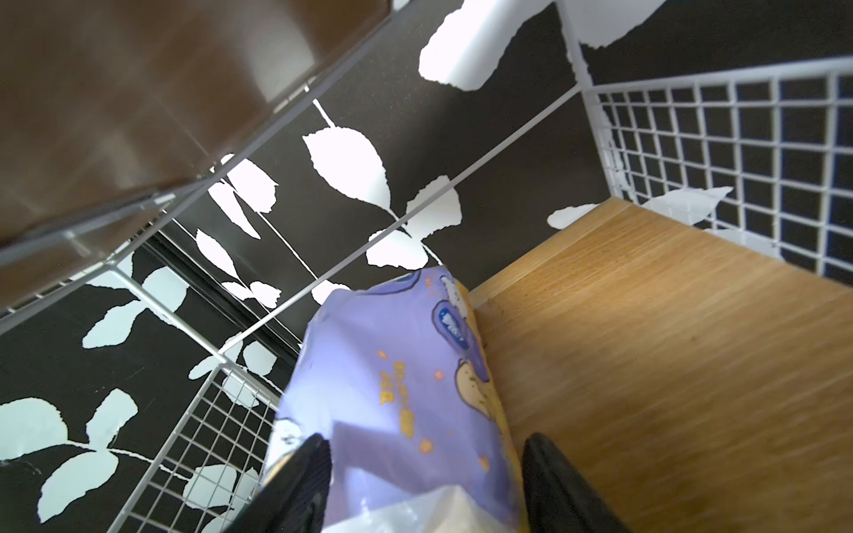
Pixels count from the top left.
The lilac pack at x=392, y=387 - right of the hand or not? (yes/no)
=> no
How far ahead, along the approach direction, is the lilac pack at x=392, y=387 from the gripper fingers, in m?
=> 0.021 meters
